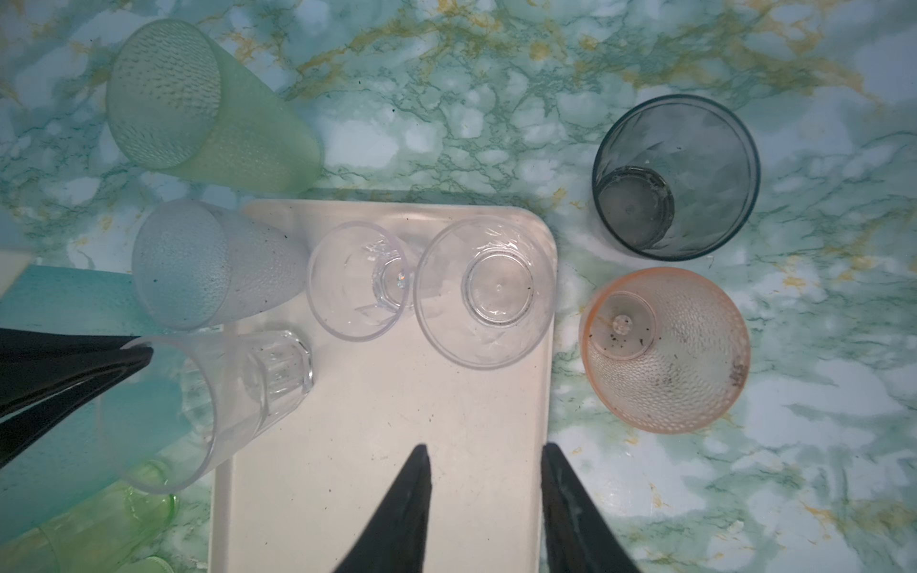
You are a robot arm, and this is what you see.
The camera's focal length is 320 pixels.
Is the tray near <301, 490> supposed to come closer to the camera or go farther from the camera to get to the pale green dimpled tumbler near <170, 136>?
closer
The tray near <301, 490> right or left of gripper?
left
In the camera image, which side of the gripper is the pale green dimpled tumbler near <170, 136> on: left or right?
left
